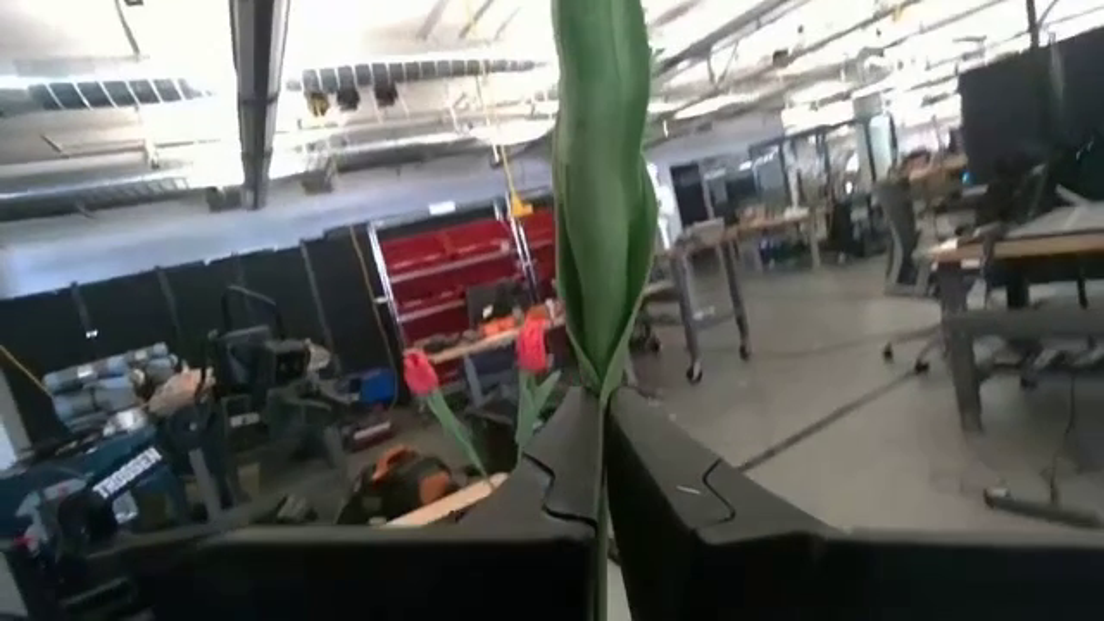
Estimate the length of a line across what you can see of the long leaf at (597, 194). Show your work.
Actual size ≈ 1.7 cm
Edges: (555, 196), (652, 192)
Size in the image = √((652 - 555)² + (196 - 192)²) = 97 px
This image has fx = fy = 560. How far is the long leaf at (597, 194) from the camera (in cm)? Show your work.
Depth = focal length · actual size / size in the image = 560 · 1.7 / 97 = 9.8 cm
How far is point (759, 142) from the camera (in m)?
5.080
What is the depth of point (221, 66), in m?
3.262
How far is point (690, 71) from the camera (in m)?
4.877
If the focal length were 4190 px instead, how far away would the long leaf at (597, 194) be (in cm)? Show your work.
Depth = focal length · actual size / size in the image = 4190 · 1.7 / 97 = 73.4 cm
